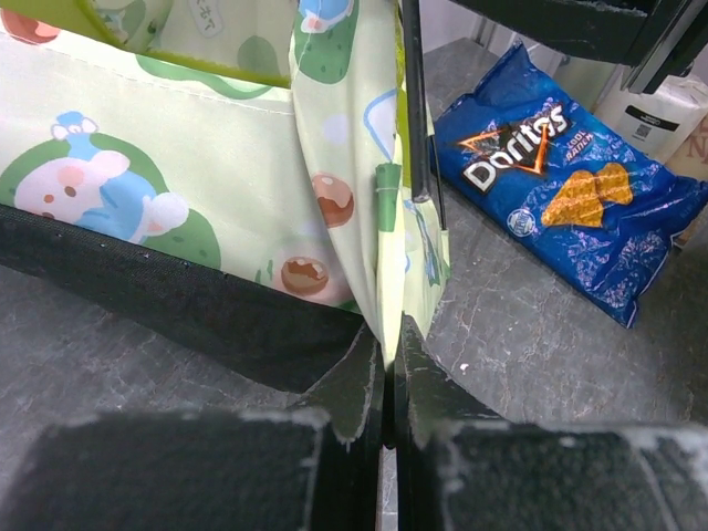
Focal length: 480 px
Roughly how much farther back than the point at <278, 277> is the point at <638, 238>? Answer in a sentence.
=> The point at <638, 238> is farther by 0.299 meters.
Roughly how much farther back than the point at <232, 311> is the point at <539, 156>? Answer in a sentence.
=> The point at <539, 156> is farther by 0.320 meters.
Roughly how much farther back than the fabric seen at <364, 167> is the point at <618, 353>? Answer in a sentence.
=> The point at <618, 353> is farther by 0.297 meters.
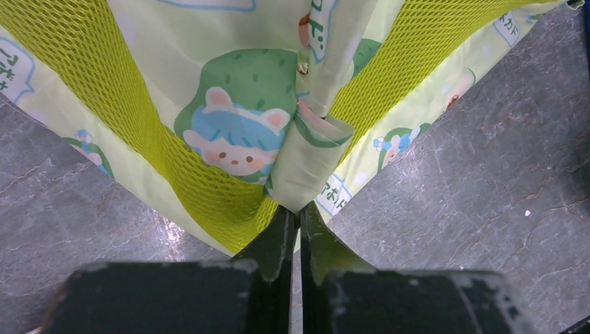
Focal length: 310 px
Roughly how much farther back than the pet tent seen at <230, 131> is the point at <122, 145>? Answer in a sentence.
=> The point at <122, 145> is farther by 0.064 meters.
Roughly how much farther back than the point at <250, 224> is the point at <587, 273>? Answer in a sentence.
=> The point at <587, 273> is farther by 0.195 meters.
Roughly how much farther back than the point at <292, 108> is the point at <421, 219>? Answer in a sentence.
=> The point at <421, 219> is farther by 0.187 meters.
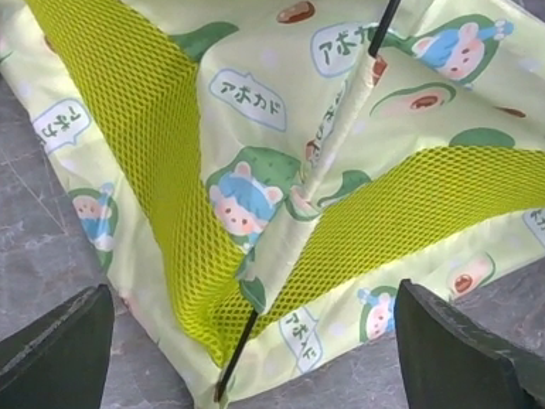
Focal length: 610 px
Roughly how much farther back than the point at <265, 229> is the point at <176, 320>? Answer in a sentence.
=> The point at <176, 320> is farther by 0.044 meters.
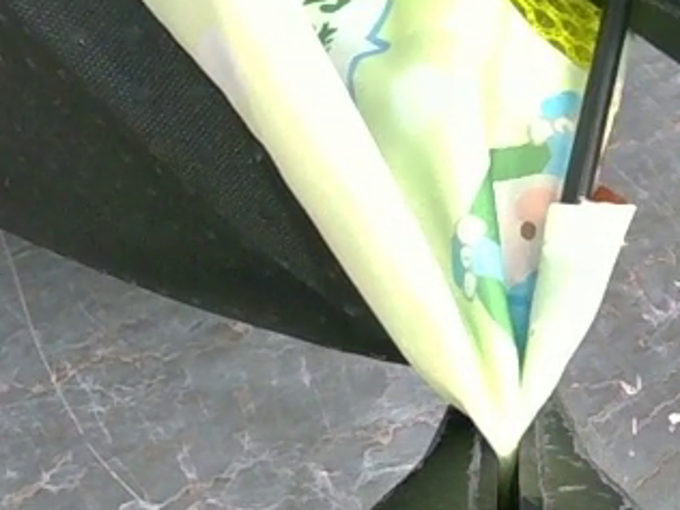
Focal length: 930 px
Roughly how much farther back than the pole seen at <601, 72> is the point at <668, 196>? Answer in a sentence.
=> The point at <668, 196> is farther by 0.340 meters.
